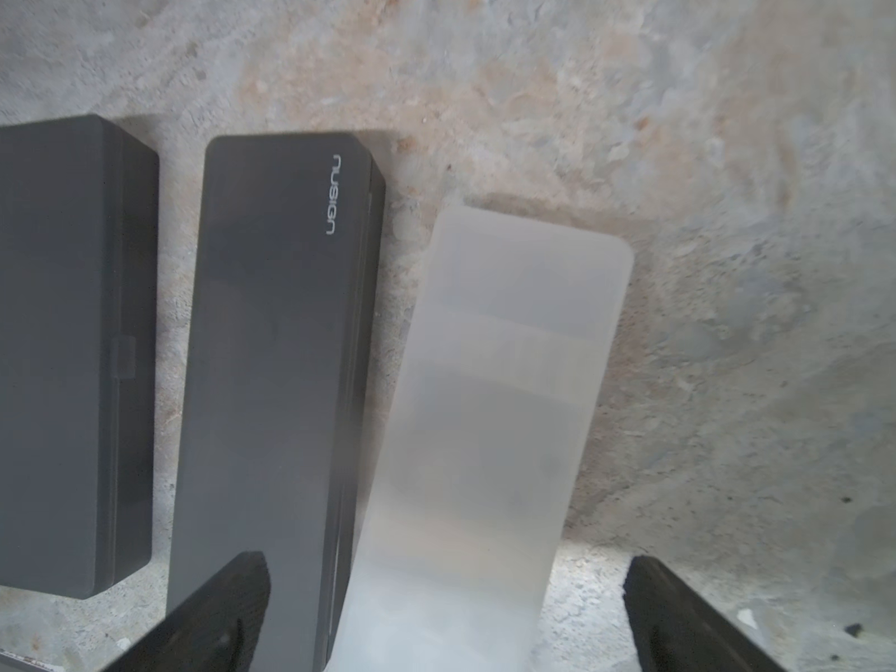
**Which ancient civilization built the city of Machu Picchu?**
The Inca

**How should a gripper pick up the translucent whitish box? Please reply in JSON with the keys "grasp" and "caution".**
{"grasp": "Close the fingers gently across its narrow width, near the middle of its length", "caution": "Avoid squeezing hard, as the thin plastic may flex or the lid may pop open"}

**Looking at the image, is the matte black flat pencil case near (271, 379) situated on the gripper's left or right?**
left

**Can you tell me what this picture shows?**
Two dark grey boxes and one translucent whitish box, all long and slim, lie on a mottled stone-like surface, with the dark tips of a gripper at the bottom edge.

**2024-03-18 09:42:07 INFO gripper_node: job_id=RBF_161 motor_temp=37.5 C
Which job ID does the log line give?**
The job ID in the log line is RBF_161.

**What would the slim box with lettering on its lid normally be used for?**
It looks like a pencil case, which is normally used to store and carry pens, pencils and other small stationery.

